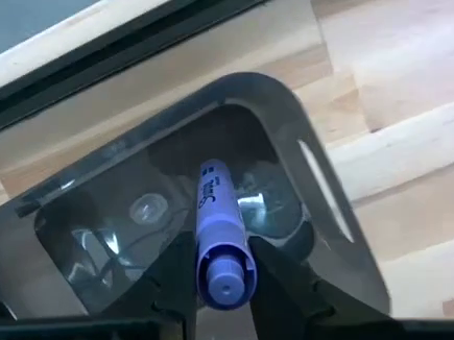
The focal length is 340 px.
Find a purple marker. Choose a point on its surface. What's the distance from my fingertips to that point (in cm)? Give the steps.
Where the fingertips would meet: pixel (226, 249), depth: about 11.0 cm
Purple marker: pixel (225, 262), depth: about 8.7 cm
Forward = object depth - fingertip depth = 8.7 - 11.0 = -2.3 cm
Right of the fingertips: about -0.2 cm
Down from the fingertips: about -0.1 cm
Distance = sqrt(forward^2 + right^2 + down^2) = sqrt((-2.3)^2 + (-0.2)^2 + (-0.1)^2) = 2.3 cm
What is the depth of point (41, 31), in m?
0.220
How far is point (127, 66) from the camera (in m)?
0.203
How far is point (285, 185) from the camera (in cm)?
21.7
